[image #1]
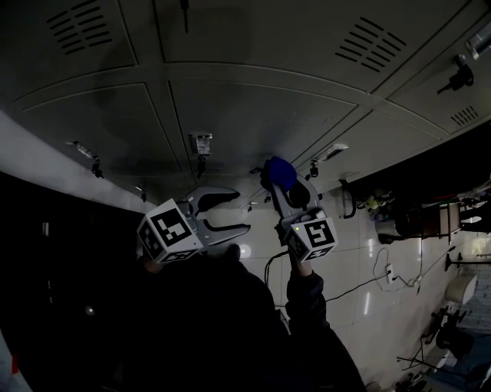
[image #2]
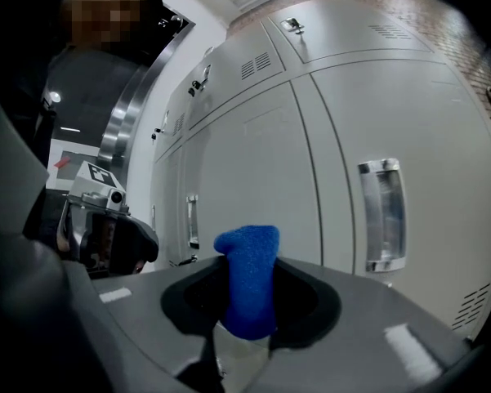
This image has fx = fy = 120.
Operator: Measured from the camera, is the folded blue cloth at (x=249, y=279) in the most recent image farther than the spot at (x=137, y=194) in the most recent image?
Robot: no
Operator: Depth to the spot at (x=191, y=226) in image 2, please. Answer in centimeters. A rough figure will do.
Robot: about 24 cm
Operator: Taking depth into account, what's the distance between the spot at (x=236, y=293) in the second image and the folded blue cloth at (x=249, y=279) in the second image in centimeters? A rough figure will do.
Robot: about 2 cm
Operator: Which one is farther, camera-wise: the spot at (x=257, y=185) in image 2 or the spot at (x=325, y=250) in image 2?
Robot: the spot at (x=257, y=185) in image 2
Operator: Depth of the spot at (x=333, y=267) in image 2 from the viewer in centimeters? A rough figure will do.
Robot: about 10 cm
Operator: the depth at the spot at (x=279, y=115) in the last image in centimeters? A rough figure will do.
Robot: about 14 cm
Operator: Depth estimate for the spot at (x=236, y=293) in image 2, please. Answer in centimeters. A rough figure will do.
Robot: about 8 cm
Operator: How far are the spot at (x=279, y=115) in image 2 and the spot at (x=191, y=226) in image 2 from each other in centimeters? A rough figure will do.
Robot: about 25 cm
